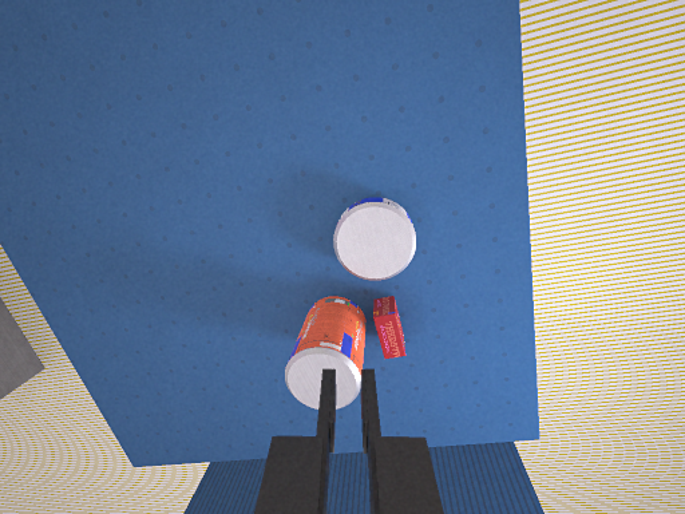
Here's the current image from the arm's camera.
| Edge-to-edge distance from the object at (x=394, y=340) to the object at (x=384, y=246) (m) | 0.036 |
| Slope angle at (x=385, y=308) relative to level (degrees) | 89 |
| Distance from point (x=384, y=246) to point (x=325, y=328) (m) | 0.101 |
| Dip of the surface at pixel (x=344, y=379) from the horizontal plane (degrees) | 0 |
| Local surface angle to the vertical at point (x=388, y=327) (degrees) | 90 |
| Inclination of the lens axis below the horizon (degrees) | 68 |
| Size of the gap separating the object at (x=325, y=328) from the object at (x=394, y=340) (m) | 0.016 |
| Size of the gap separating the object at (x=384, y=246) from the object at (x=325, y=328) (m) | 0.043 |
